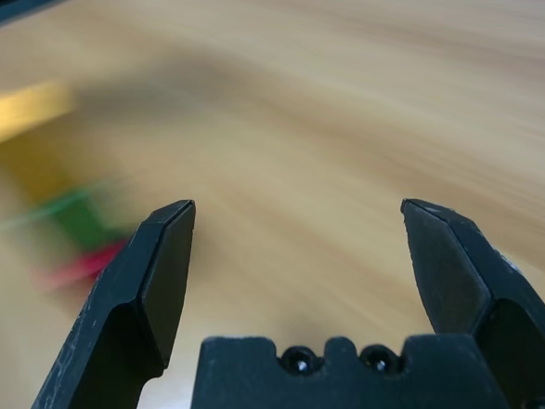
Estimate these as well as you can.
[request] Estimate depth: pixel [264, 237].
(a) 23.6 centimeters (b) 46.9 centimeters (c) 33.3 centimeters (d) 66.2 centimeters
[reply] (a)
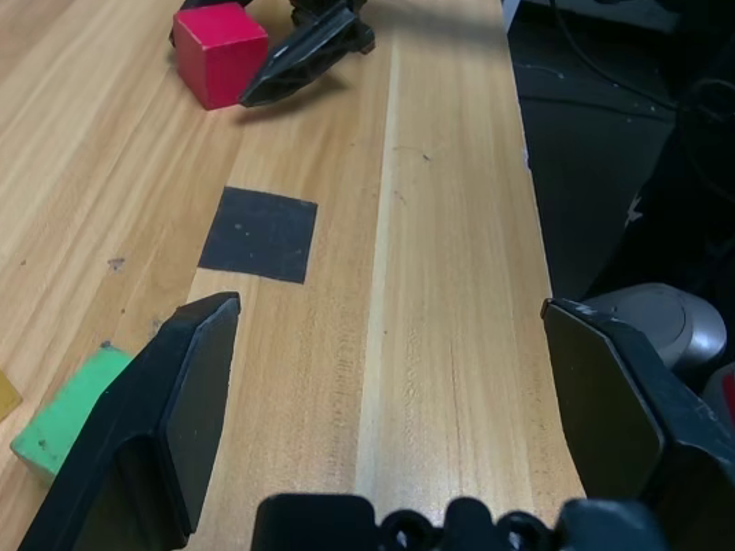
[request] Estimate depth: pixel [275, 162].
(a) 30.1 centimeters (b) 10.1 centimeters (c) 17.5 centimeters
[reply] (a)
